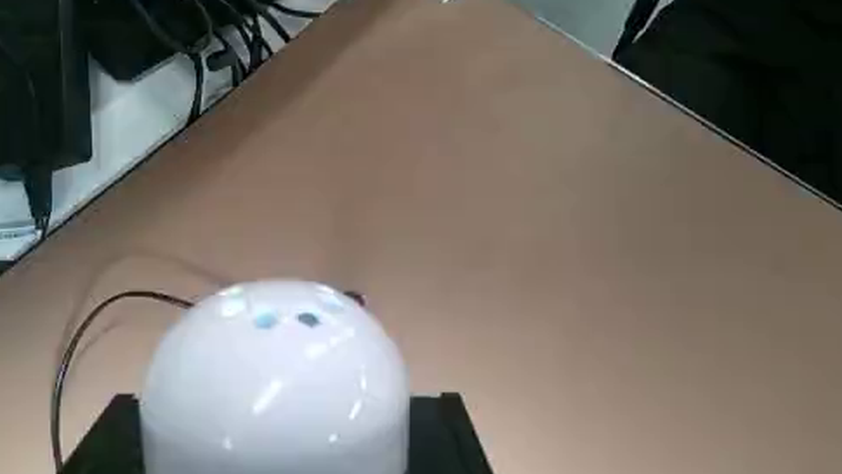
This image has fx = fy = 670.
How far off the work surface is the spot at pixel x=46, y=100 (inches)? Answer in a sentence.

It's 2.0 inches up.

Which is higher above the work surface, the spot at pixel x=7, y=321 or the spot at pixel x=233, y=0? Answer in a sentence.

The spot at pixel x=233, y=0 is higher.

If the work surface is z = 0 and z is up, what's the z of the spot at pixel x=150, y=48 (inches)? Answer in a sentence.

Its height is 0.7 inches.

